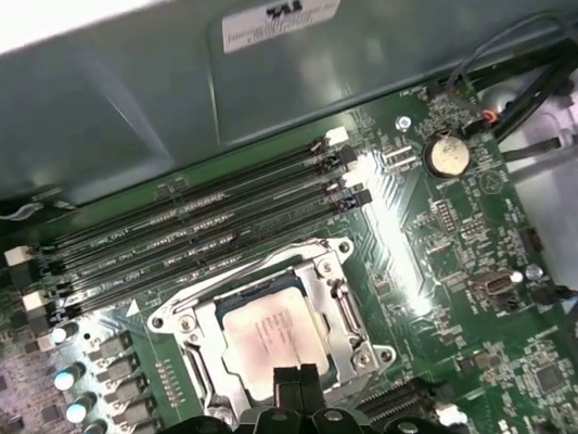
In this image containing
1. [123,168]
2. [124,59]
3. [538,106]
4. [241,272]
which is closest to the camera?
[124,59]

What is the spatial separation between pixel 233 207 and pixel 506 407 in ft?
0.549

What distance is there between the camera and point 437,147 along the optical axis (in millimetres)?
214

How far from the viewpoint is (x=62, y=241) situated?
7.48 inches

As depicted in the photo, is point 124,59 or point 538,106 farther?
point 538,106

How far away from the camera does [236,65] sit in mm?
116

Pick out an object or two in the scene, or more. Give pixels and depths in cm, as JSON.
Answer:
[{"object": "circuit board", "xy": [448, 278], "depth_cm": 21.7}, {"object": "pale square cpu", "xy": [269, 331], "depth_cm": 19.5}]

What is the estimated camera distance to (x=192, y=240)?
0.651 feet

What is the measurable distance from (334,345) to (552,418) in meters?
0.120

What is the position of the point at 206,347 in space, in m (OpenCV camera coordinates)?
(-0.037, 0.059, 0.193)

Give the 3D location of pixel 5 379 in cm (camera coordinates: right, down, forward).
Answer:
(-12.6, 7.2, 18.5)

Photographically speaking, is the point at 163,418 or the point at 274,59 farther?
the point at 163,418

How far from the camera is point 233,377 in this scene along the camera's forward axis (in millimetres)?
192

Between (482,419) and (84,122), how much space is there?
0.220 metres

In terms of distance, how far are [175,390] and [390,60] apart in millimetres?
170

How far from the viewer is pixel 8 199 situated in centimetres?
16.0

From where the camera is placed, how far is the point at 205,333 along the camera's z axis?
193 millimetres

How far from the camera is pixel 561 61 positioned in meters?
0.239
